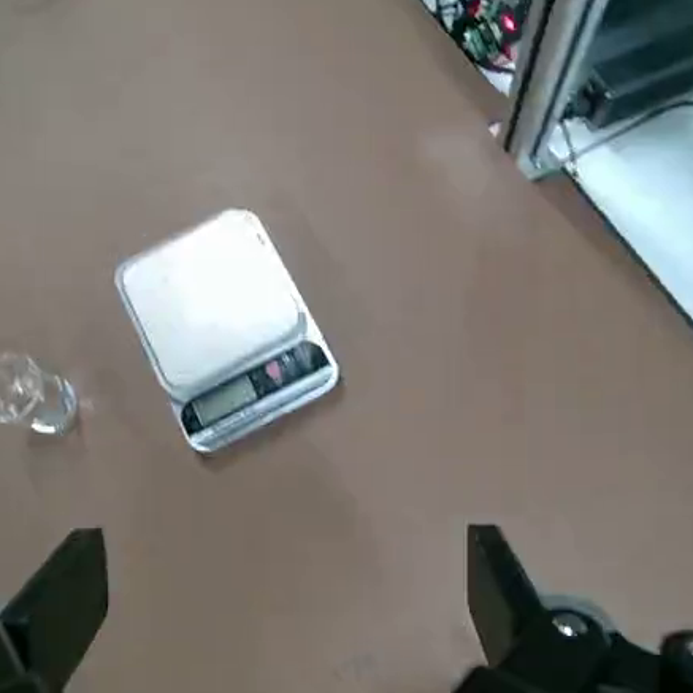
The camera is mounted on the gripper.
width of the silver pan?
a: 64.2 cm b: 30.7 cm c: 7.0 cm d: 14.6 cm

d: 14.6 cm

